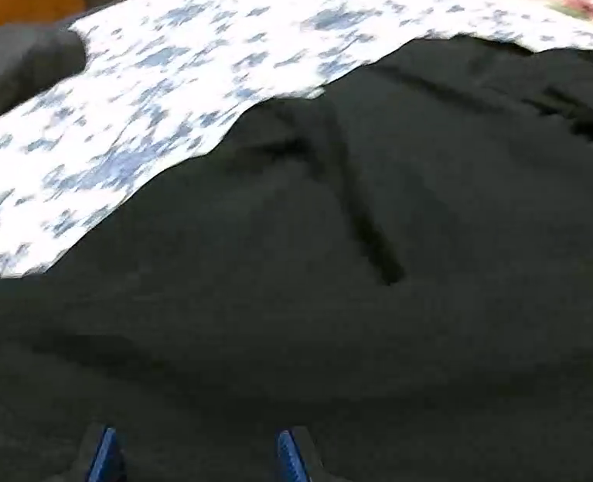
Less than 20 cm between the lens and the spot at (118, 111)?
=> nope
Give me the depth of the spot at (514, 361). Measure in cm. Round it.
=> 16
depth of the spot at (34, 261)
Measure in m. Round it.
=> 0.23
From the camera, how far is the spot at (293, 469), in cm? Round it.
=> 10
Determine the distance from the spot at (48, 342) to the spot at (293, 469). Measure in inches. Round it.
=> 5
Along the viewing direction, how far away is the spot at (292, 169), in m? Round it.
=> 0.27
